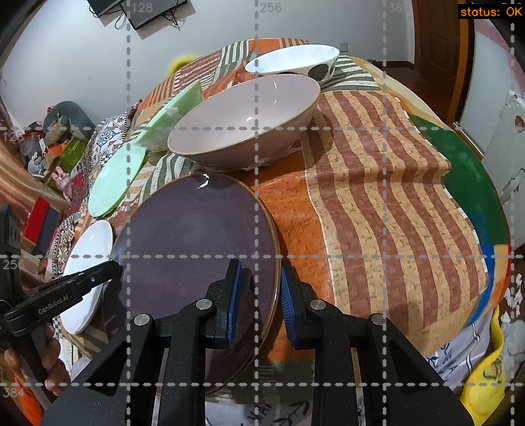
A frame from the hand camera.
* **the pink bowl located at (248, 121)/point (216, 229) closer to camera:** point (216, 229)
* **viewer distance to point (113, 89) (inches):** 40.9
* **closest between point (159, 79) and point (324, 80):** point (324, 80)
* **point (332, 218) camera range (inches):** 5.1
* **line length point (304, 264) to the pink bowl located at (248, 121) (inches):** 7.0
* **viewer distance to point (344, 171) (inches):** 5.4
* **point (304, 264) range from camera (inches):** 4.7
